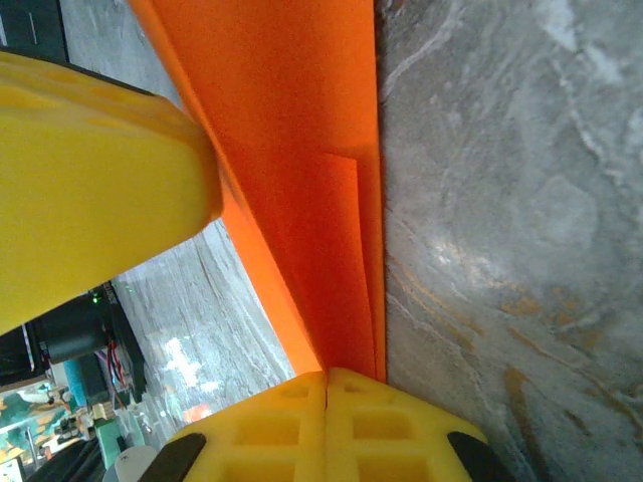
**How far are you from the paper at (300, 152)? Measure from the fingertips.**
That's about 56 millimetres.

